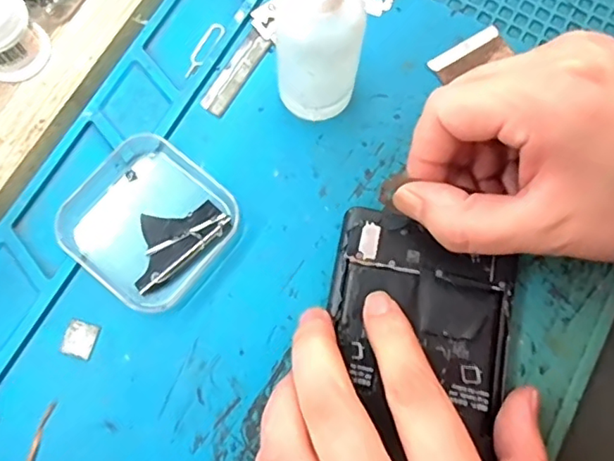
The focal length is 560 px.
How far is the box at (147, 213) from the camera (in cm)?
24.2
